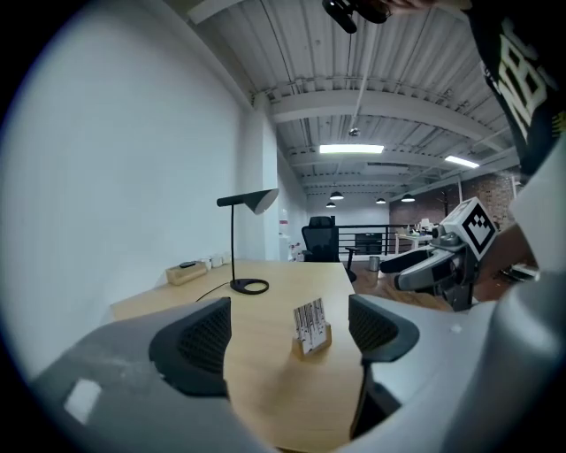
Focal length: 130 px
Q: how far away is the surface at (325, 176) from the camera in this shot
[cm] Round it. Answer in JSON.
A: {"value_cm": 438}
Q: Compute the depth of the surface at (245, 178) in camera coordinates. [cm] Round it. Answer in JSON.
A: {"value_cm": 145}
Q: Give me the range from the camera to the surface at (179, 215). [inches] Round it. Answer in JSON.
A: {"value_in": 28}
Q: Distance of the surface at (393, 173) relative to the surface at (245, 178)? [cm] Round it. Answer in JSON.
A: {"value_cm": 449}
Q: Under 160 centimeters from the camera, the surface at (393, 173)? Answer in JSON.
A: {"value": false}
